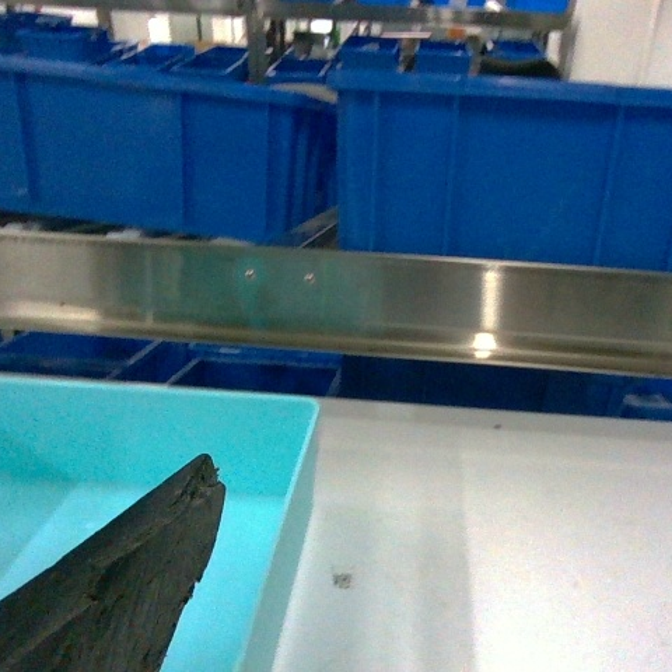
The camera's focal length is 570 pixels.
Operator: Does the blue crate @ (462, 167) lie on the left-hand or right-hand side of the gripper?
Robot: That's right.
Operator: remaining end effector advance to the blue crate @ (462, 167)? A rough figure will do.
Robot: 433 mm more.
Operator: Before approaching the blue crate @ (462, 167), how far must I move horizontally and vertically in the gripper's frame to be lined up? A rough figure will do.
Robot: It's 36 mm right and 41 mm down.
